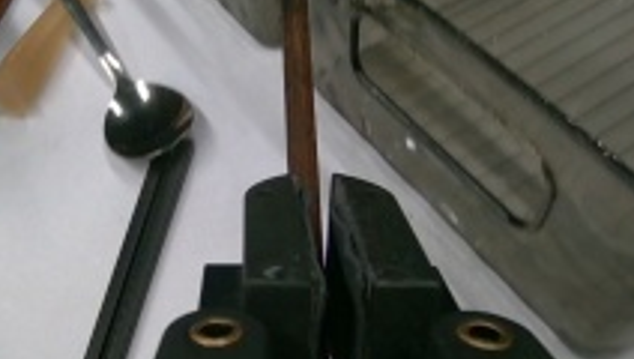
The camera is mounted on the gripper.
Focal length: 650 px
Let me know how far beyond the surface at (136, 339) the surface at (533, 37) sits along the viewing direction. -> around 2.9 inches
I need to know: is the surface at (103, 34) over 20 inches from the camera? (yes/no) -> no
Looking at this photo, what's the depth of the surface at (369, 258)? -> around 3.1 inches
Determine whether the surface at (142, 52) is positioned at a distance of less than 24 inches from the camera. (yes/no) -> yes
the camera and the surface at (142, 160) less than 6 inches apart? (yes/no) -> no
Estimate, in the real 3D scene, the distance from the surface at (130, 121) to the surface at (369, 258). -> around 7.6 inches
